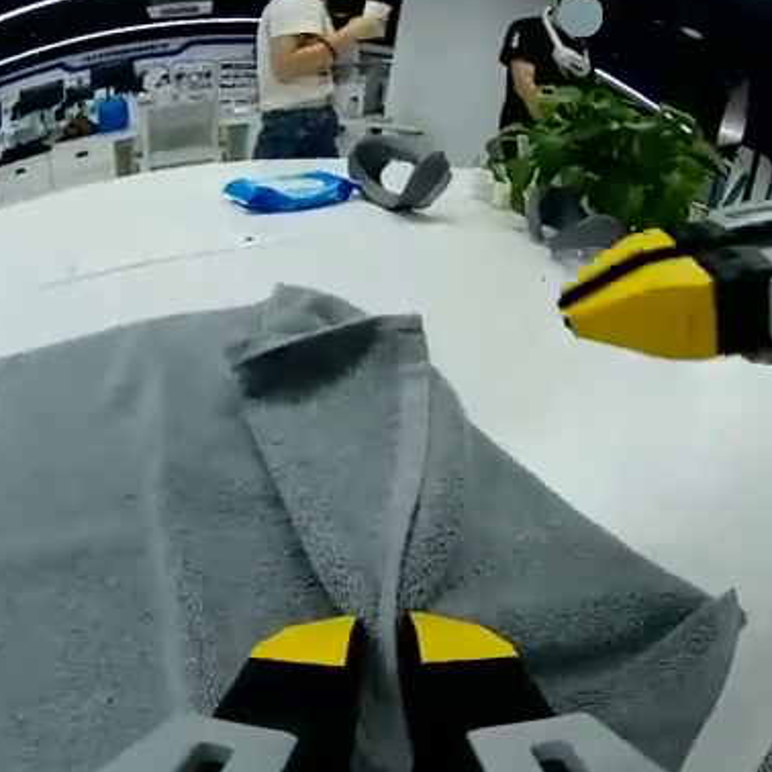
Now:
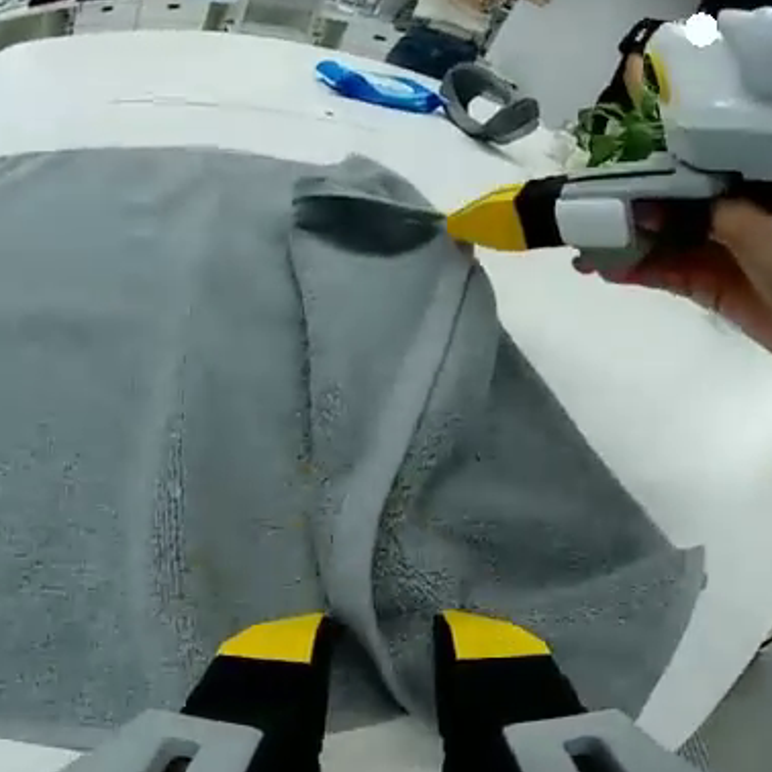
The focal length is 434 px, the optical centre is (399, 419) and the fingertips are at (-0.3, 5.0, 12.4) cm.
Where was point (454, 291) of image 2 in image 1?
[419, 408]
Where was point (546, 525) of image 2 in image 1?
[569, 619]
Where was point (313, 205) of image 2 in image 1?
[253, 367]
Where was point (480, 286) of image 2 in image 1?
[443, 394]
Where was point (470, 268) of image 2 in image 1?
[430, 377]
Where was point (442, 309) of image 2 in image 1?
[410, 434]
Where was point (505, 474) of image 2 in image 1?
[509, 579]
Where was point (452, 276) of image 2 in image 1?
[412, 392]
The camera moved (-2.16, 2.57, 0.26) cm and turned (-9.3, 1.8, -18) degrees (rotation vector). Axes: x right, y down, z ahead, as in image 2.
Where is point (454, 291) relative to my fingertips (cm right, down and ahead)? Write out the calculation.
In image 1: (419, 408)
Lens distortion: too large to triangulate
Estimated depth ~ 20.4 cm
Right of the camera ~ 2.7 cm
Down from the camera ~ -6.3 cm
From the fingertips = (right, down, depth) - fingertips = (2.7, -6.3, 20.4) - (-0.3, 5.0, 12.4) = (3.0, -11.3, 8.0) cm
Between the fingers? no
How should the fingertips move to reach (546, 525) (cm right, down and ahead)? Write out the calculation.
In image 1: (569, 619)
Lens distortion: noticeable, but triangulation still works here
Corrected for the turn = (569, 619) rotated by (9.3, -1.8, 18) degrees = (489, 575)
Disparity in x = 489 - 546 = -57 px
Pixels from centre = 489 - 399 = 90 px
Depth = (focal length * move right - pixels from centre * move ahead) / disparity = (434 * (-2.16) - 90 * 0.26) / (-57) = (-937.44 - 23.4) / (-57) = -960.84 / (-57) = 16.9 cm
Right of the camera ~ 6.1 cm
Down from the camera ~ 4.4 cm
From the fingertips = (right, down, depth) - fingertips = (6.1, 4.4, 16.9) - (-0.3, 5.0, 12.4) = (6.4, -0.6, 4.5) cm
Between the fingers? no
